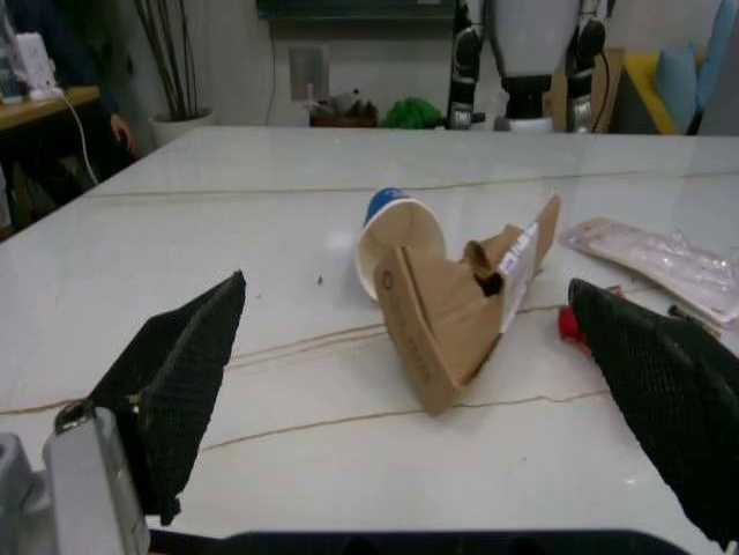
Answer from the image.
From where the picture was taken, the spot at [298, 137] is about 86.3 cm away.
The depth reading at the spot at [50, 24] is 181.6 cm.
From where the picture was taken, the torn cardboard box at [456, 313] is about 28.0 cm away.
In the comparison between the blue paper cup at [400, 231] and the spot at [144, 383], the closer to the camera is the spot at [144, 383].
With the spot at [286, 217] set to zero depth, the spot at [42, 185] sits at 104.3 cm.
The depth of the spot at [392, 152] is 77.0 cm.
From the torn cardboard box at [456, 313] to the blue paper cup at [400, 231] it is 11.3 cm.
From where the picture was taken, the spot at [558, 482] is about 24.8 cm away.
